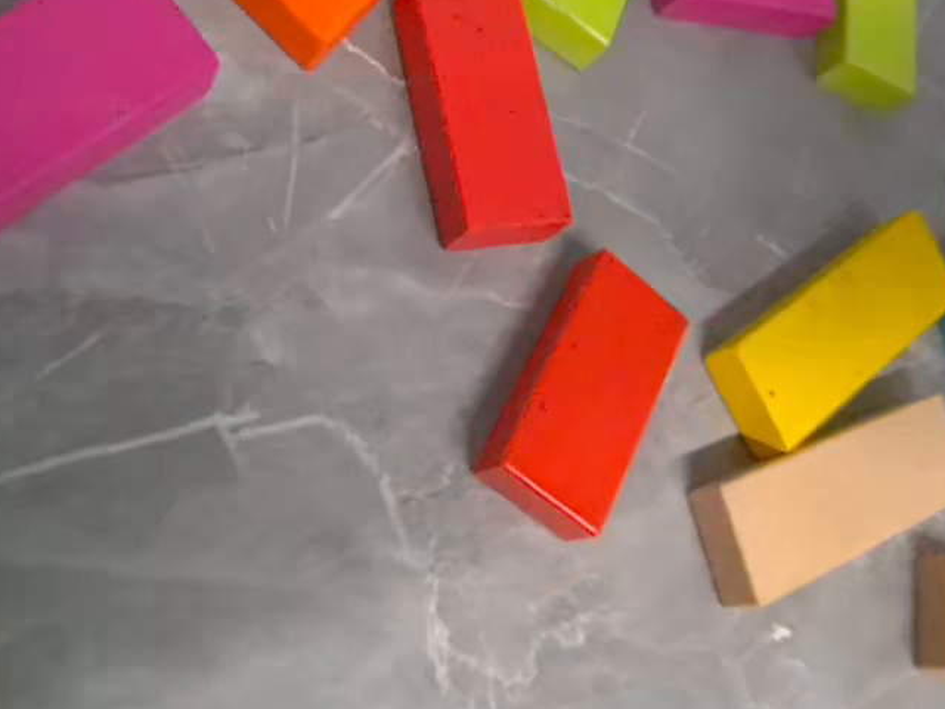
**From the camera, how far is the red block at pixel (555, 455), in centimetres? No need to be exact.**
22 centimetres

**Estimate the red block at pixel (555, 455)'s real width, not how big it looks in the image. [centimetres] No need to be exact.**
3 centimetres

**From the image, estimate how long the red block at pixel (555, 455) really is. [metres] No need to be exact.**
0.06 metres

